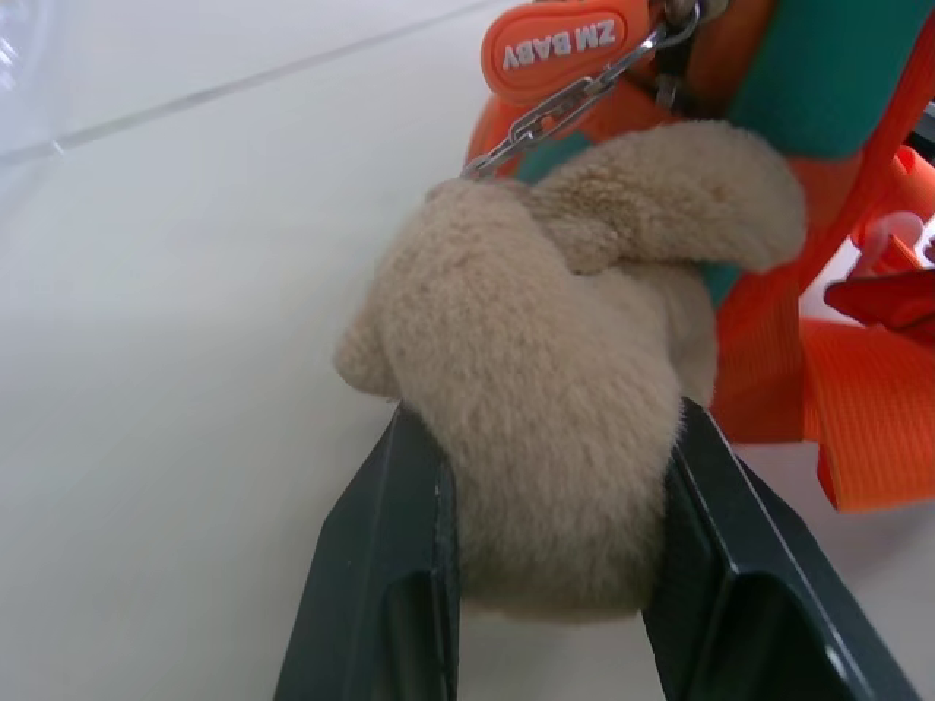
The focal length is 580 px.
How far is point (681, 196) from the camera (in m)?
0.09
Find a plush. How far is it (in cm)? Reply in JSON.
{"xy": [536, 317], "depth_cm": 7.2}
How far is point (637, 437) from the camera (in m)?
0.07
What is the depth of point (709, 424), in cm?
7.3
